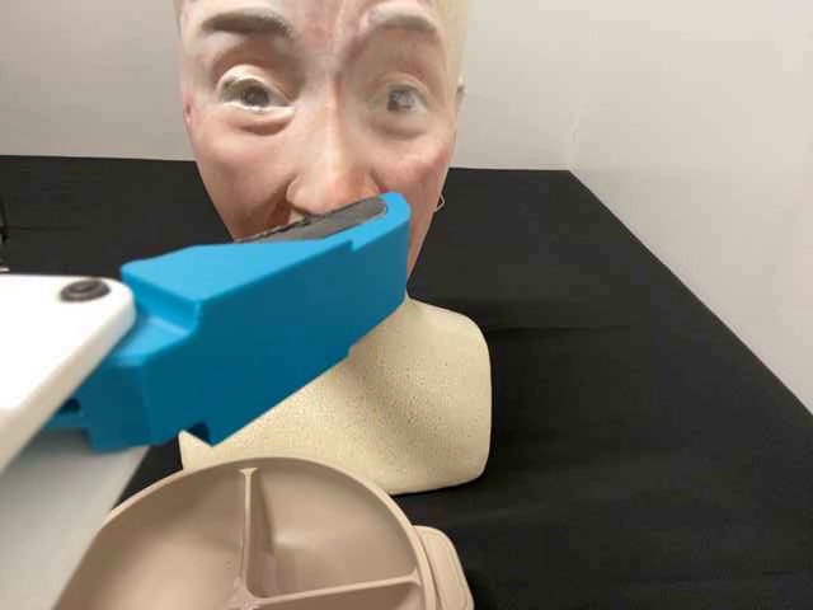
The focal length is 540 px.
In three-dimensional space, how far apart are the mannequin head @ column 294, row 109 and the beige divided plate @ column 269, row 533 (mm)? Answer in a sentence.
A string stretched from the mannequin head @ column 294, row 109 to the beige divided plate @ column 269, row 533 would measure 235 millimetres.

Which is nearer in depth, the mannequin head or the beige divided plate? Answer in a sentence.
Between the mannequin head and the beige divided plate, the one closer to the camera is the mannequin head.

